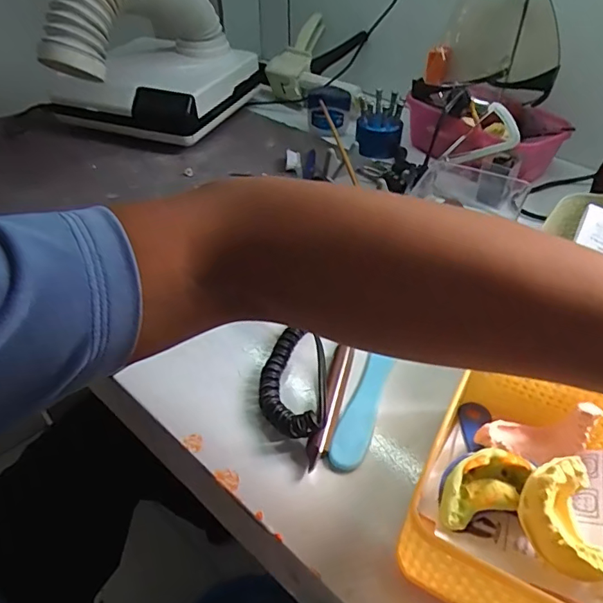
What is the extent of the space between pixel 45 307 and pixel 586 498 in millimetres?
280

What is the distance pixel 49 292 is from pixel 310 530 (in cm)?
18.5

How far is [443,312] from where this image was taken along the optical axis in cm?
18.7

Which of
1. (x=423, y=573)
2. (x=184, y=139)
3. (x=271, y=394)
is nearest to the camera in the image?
(x=423, y=573)

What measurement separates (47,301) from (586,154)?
2.378 ft

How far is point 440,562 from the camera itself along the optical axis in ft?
0.718

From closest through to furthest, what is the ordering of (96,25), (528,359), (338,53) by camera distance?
(528,359) → (96,25) → (338,53)

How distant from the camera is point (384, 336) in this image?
0.709 ft

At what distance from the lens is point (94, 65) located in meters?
0.512

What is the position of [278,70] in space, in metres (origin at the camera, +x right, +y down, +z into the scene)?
(-0.033, -0.349, 0.740)

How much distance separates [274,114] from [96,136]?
251mm

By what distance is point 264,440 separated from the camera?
318 millimetres

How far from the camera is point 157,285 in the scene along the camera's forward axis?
0.208 m

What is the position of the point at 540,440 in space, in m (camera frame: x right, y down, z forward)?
(0.143, 0.083, 0.280)

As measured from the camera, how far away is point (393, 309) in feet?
0.660

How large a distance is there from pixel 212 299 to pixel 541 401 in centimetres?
21.2

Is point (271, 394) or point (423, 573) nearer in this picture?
point (423, 573)

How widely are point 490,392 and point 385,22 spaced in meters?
0.505

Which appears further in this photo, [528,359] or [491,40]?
[491,40]

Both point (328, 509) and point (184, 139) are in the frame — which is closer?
point (328, 509)

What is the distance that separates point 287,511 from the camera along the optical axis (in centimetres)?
28.1

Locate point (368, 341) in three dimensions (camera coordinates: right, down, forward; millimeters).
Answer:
(31, 19, 223)

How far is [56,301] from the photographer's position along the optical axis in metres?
0.194
